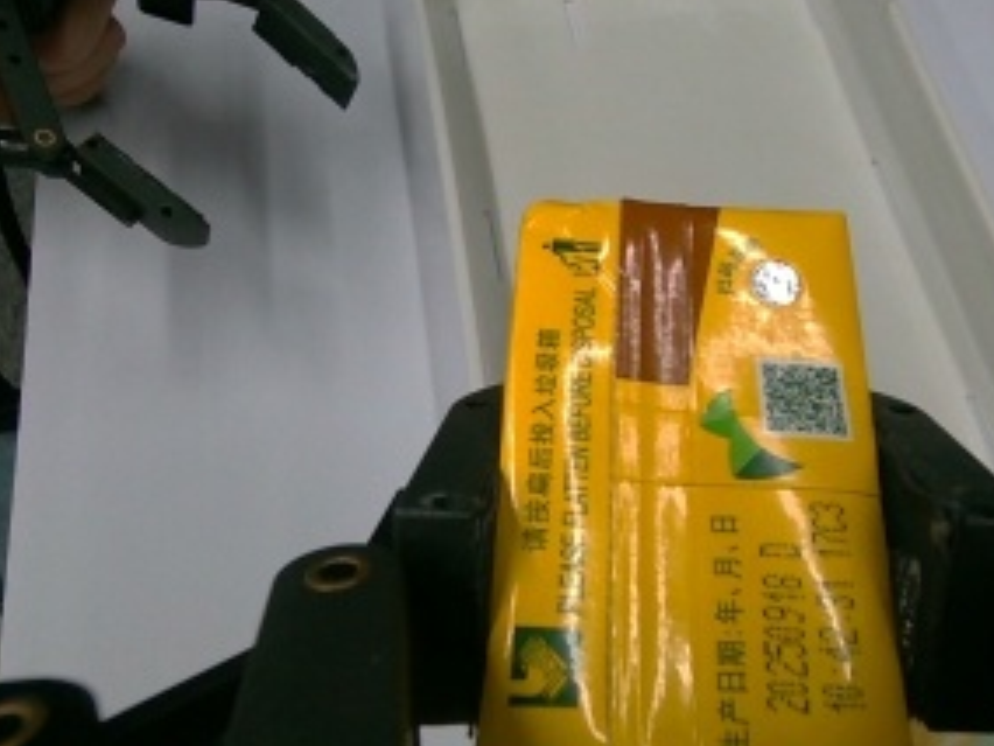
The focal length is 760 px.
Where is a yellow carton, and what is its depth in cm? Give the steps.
Position in the image: (691, 646)
Opposite edges: (504, 491), (875, 494)
Apparent size = sqrt((875 - 504)^2 + (494 - 491)^2) = 371 px
Real size ≈ 3.6 cm
Distance = focal length * real size / apparent size = 760 * 3.6 / 371 = 7.4 cm
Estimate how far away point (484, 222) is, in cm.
31.0
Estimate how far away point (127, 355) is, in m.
0.29
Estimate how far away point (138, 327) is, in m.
0.29
